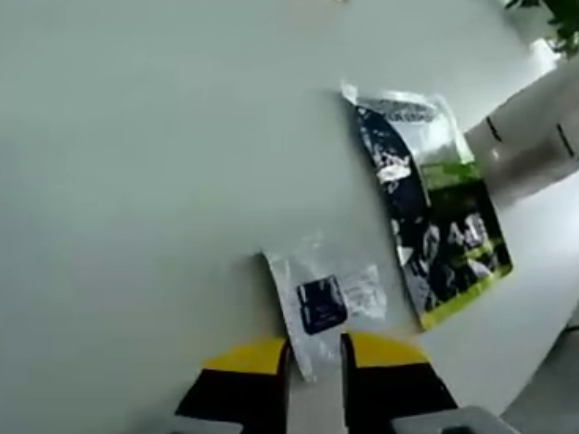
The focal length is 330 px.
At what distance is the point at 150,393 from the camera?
0.106m

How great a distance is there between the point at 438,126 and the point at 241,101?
6.12 inches

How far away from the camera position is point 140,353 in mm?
110

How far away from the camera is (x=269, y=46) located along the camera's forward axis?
7.51 inches

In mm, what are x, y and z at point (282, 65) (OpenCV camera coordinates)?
(-5, -92, 189)

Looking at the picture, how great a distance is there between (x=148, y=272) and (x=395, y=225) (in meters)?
0.128

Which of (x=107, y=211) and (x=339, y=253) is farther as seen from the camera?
(x=339, y=253)

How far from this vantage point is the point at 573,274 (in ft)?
0.927

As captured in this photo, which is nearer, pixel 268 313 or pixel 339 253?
pixel 268 313

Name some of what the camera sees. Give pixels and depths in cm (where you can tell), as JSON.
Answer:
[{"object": "white round table", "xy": [70, 167], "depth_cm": 11.9}, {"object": "small clear sachet", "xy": [326, 302]}, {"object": "dark green-and-black pouch", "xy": [439, 214], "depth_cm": 19.7}]

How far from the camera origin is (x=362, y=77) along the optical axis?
21.8 cm

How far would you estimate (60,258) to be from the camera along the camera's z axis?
107mm

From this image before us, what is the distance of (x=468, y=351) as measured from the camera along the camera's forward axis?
0.175 m

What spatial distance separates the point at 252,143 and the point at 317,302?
0.082 meters

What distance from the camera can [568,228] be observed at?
1.026ft

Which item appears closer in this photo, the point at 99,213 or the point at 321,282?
the point at 99,213

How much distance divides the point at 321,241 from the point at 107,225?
97 millimetres

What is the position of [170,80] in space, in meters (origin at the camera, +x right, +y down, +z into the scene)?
(-0.062, -0.068, 0.153)
